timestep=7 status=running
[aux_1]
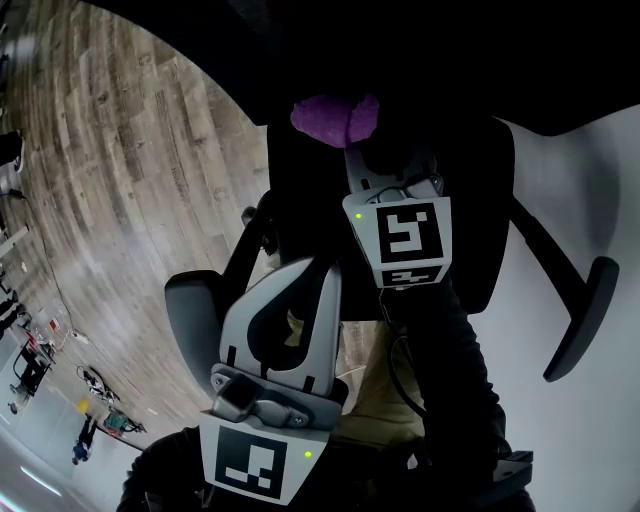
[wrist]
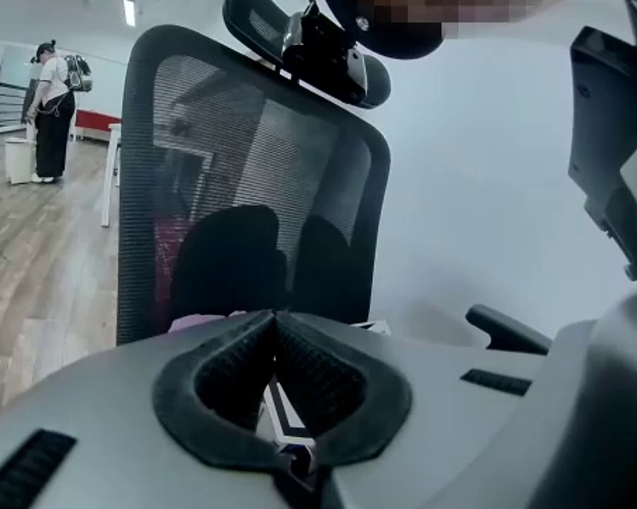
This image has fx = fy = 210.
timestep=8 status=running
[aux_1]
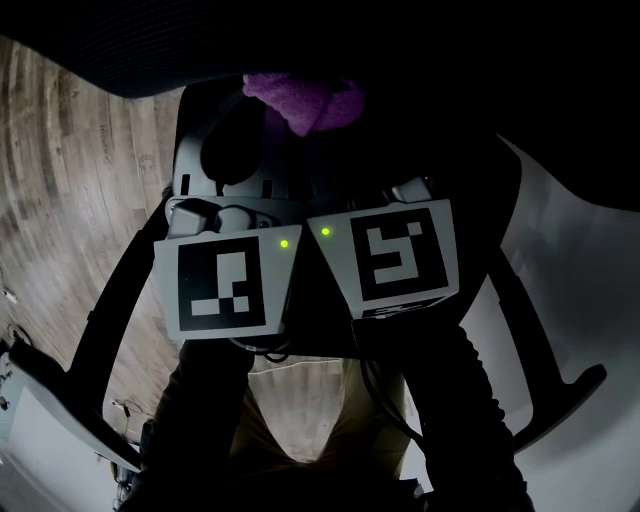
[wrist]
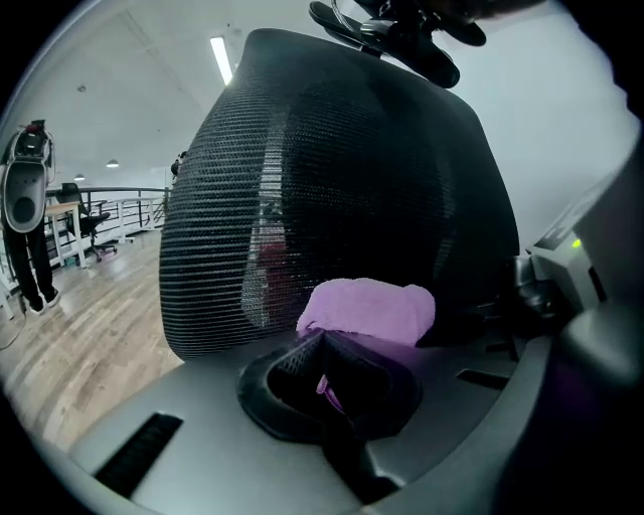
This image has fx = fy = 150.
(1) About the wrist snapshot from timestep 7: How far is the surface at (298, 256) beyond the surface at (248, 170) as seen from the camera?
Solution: 78 millimetres farther.
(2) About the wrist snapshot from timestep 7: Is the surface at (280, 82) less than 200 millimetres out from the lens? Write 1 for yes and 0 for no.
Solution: 0
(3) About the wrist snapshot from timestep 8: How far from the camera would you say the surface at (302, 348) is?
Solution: 81 millimetres.
